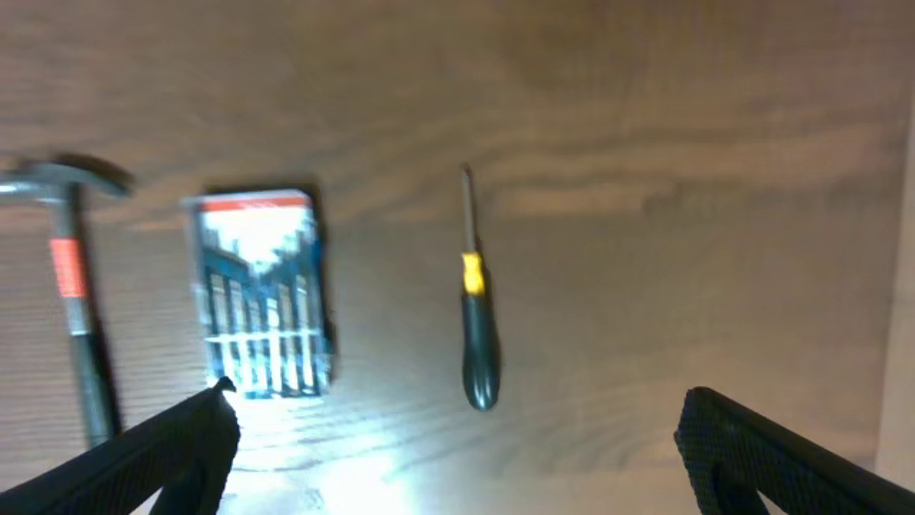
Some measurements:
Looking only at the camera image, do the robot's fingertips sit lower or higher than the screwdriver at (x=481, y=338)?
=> Lower
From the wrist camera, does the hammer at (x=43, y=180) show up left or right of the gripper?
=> Left
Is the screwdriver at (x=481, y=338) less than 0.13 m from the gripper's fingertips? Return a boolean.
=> False
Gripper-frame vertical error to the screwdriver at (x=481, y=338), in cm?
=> 9.7 cm down
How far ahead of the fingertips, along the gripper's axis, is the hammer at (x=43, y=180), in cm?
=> Around 19.4 cm
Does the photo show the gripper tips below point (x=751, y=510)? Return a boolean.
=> False
